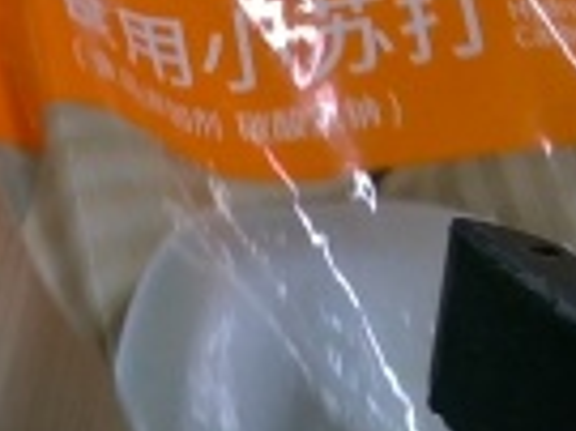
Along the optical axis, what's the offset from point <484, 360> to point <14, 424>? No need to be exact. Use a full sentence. Subtracting the depth of point <484, 360> from that of point <14, 424> gives 0.04 meters.
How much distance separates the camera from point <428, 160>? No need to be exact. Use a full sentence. Point <428, 160> sits 0.15 meters from the camera.
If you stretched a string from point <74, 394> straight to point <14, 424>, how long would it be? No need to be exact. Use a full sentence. As the crow flies, point <74, 394> to point <14, 424> is 0.01 meters.
